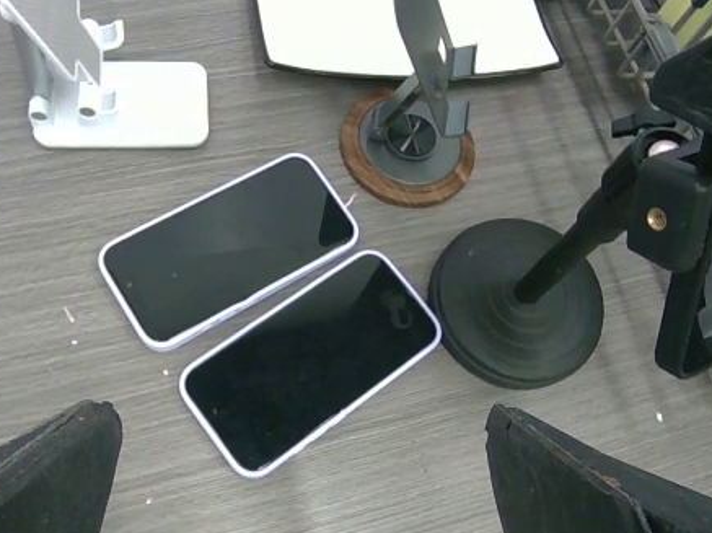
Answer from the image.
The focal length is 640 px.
After spinning the image a half circle, would the phone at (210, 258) lie left or right of centre?
right

After a horizontal flip of the picture, would the wooden disc sit further to the left or right than the phone?
left

